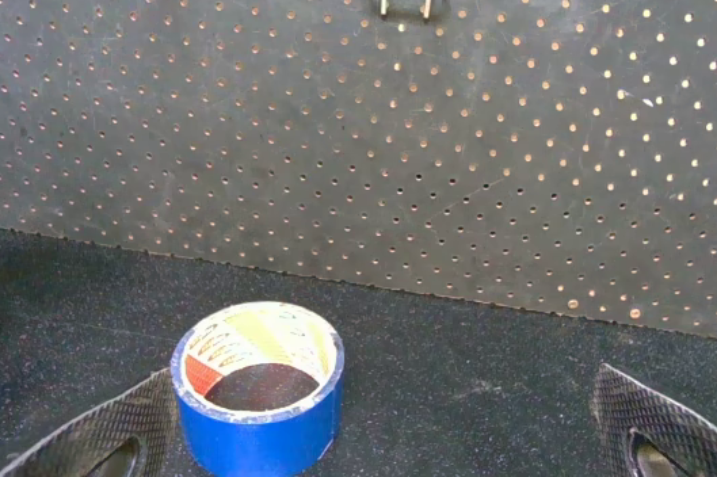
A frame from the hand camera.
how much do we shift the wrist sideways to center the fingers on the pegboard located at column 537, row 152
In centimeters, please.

Lining my fingers up with the pegboard located at column 537, row 152 takes a sideways move of 10.5 cm right.

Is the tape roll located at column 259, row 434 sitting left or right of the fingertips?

Relative to the end effector, the tape roll located at column 259, row 434 falls on the left.

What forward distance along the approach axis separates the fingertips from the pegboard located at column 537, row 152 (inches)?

The forward distance from the fingertips along the gripper's pointing direction to the pegboard located at column 537, row 152 is 9.4 in.

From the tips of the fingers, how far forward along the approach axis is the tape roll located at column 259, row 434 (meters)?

Counting only the direction the gripper points, the tape roll located at column 259, row 434 is ahead of the jaw tips by 0.066 m.

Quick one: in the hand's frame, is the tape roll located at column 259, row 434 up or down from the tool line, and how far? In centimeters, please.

For the arm to point straight at the tape roll located at column 259, row 434, its up/down shift in the end effector's frame is 10.8 cm down.

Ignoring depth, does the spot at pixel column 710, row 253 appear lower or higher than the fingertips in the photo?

The spot at pixel column 710, row 253 is higher in the photo.

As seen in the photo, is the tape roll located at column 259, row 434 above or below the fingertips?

The tape roll located at column 259, row 434 appears below the fingertips in the photo.

